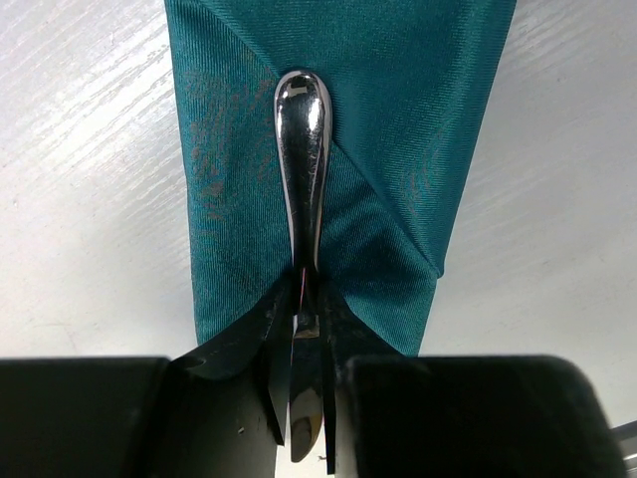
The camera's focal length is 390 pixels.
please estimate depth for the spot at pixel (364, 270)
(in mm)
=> 147 millimeters
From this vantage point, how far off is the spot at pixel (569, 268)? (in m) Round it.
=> 0.16 meters
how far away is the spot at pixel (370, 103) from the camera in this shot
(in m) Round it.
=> 0.12 meters
